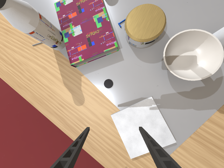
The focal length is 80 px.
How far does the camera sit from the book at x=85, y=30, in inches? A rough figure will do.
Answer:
8 inches
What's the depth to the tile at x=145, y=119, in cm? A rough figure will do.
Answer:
19 centimetres
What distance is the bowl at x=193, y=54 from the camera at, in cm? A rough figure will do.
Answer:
18 centimetres
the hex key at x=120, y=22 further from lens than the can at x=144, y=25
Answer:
yep
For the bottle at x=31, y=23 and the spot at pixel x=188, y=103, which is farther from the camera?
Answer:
the spot at pixel x=188, y=103
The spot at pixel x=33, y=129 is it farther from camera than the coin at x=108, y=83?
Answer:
yep
